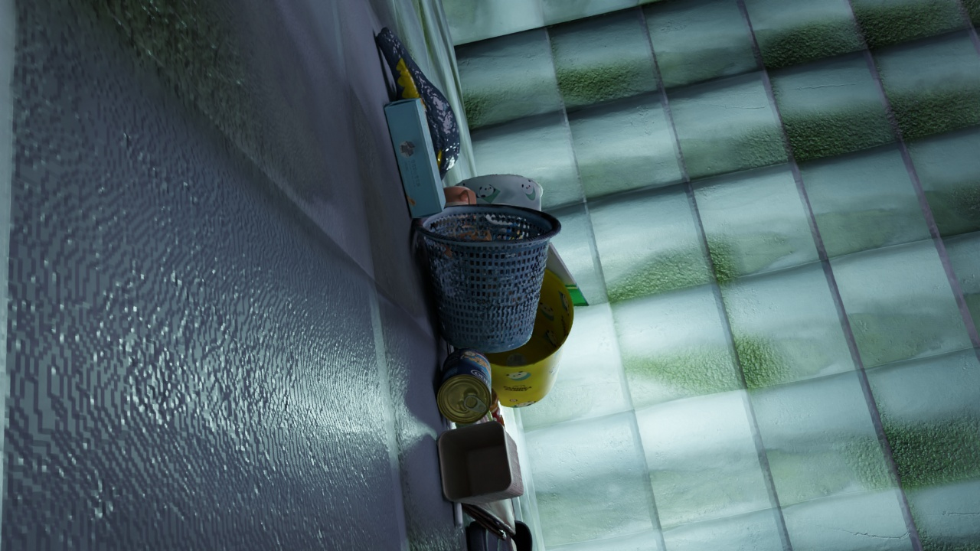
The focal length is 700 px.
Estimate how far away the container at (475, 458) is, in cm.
93.3
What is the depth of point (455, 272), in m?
1.21
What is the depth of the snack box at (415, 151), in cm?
106.6
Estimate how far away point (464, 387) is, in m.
0.98
